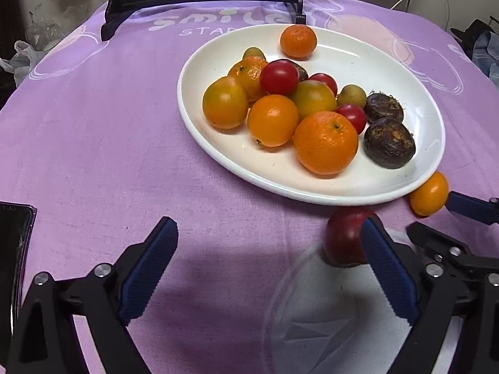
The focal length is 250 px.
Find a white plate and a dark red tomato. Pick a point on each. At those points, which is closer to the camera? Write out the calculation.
White plate: at (350, 60), depth ≈ 28.9 cm
Dark red tomato: at (279, 78), depth ≈ 17.7 cm
Comparison: 17.7 < 28.9
Answer: dark red tomato
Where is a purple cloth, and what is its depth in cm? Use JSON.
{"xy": [91, 142], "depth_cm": 18.4}
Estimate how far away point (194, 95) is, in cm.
20.1
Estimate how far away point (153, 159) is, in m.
0.181
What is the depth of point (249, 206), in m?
0.166
